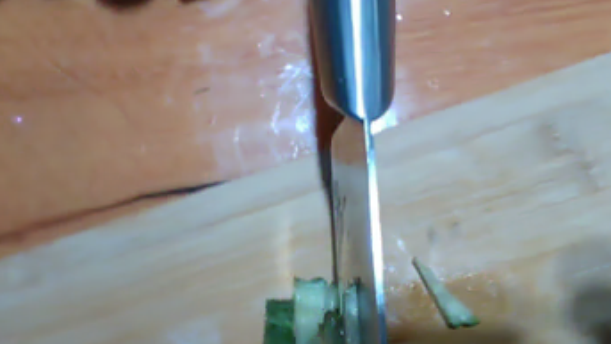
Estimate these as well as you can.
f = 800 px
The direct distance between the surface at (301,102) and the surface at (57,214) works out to 13 centimetres.
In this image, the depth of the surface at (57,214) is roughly 38 centimetres.
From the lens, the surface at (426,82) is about 38 centimetres away.
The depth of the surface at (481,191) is 36 centimetres.
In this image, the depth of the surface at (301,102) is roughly 38 centimetres.
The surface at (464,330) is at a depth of 36 centimetres.
